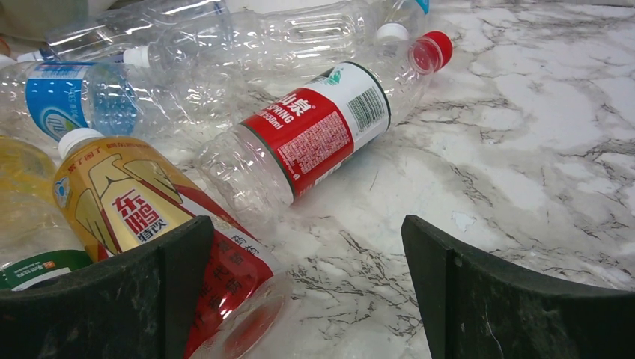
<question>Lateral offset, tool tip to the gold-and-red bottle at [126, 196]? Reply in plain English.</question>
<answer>3.7 in to the left to line up with the gold-and-red bottle at [126, 196].</answer>
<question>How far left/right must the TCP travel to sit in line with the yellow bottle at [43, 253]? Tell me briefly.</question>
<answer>For the yellow bottle at [43, 253]: 5.2 in to the left.</answer>
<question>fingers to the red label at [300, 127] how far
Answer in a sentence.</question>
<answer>I'd put it at 2.8 in.</answer>
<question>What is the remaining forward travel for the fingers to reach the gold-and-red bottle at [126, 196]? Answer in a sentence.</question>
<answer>The gold-and-red bottle at [126, 196] is 0.8 in ahead.</answer>
